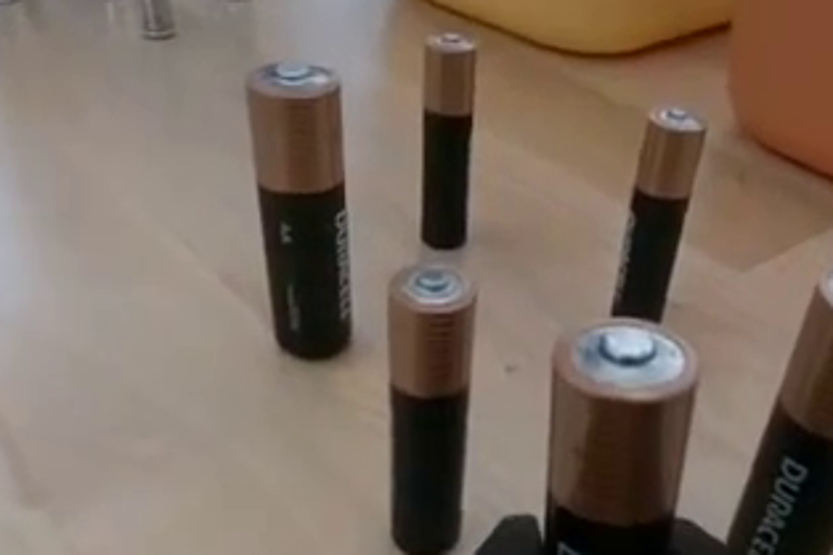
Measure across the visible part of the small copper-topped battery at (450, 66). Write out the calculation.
Real size ~ 1.5 cm
Edges: (450, 33), (450, 115)
Apparent size = 115 - 33 = 82 px
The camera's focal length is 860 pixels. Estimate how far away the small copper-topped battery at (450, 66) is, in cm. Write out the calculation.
Depth = focal length * real size / apparent size = 860 * 1.5 / 82 = 15.7 cm
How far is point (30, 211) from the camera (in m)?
0.19
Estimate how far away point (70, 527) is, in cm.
12.1
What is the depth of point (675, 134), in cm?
14.1
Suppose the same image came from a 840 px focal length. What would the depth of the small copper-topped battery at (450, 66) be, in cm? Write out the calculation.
Depth = focal length * real size / apparent size = 840 * 1.5 / 82 = 15.4 cm
